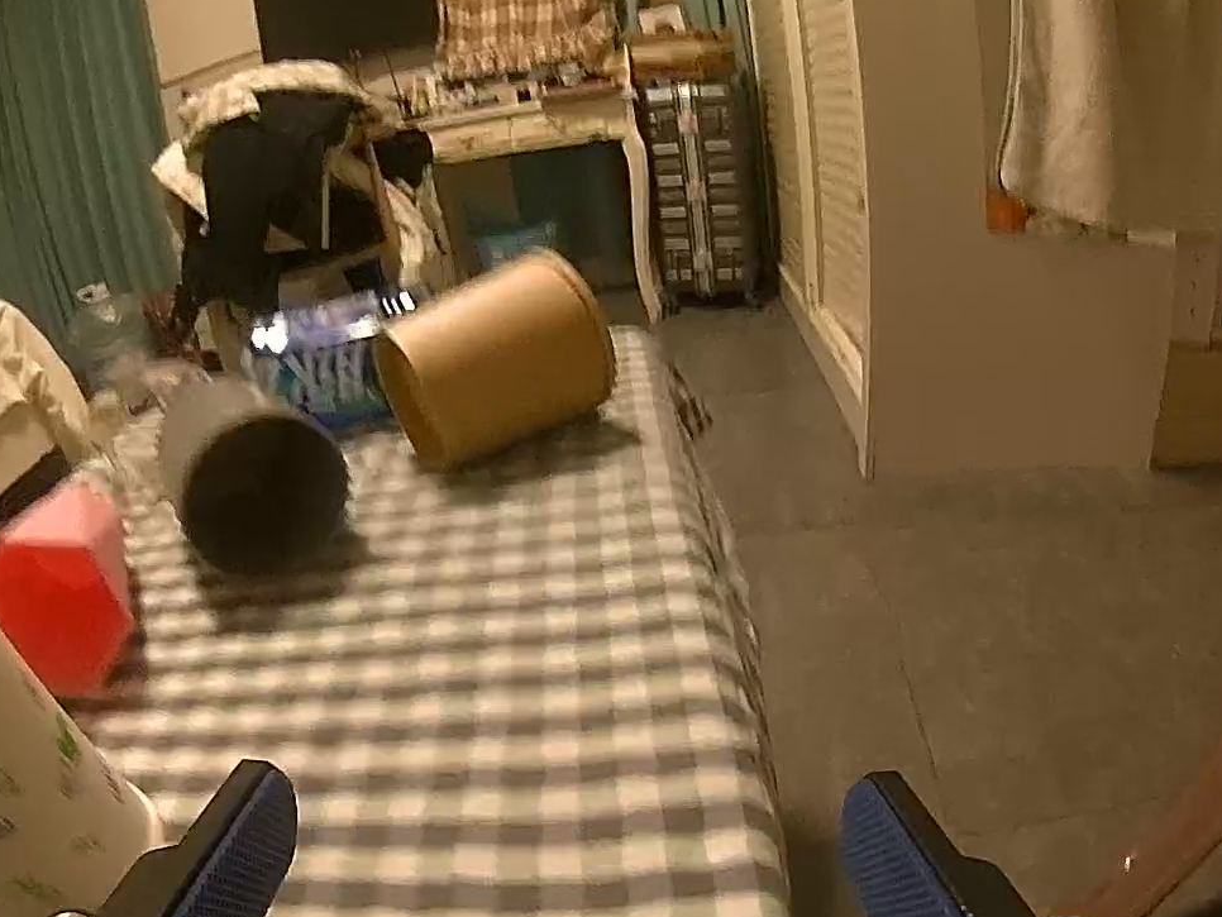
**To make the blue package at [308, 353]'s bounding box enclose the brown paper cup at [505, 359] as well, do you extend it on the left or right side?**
Right.

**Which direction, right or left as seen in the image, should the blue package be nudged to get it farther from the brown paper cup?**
Left.

